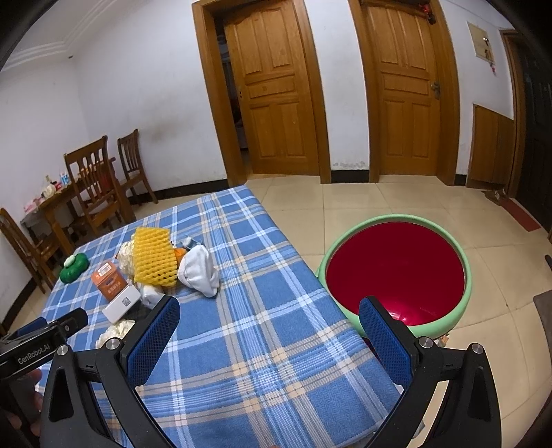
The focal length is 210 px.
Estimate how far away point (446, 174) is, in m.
1.529
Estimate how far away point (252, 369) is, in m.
0.161
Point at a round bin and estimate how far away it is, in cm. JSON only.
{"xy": [405, 260], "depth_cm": 36.4}
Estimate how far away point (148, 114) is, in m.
1.677
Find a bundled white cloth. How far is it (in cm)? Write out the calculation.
Position in the image: (198, 273)
Opposite edges: (182, 258), (219, 279)
Apparent span = √((219 − 182)² + (279 − 258)²) = 43 px
True span ≈ 5.1 cm
Depth = focal length × true span ÷ apparent span = 210 × 5.1 ÷ 43 = 24.9 cm
